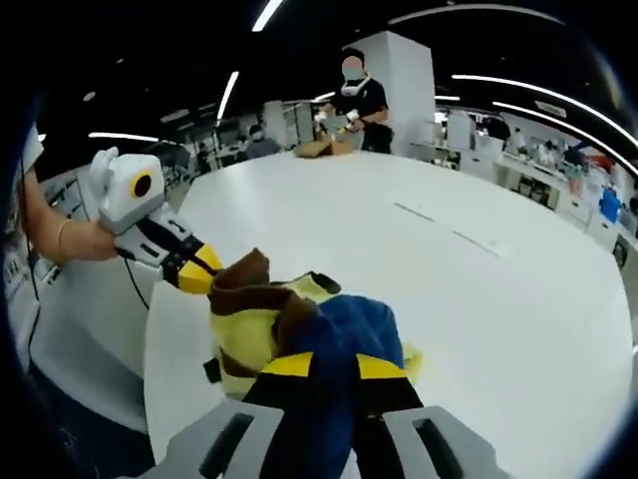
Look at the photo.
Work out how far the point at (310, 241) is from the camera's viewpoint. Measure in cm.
37.3 cm
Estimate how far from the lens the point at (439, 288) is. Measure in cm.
25.2 cm
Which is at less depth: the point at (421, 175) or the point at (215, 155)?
the point at (421, 175)
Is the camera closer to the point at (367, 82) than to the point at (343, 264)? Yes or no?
no
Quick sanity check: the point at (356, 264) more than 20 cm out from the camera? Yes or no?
yes
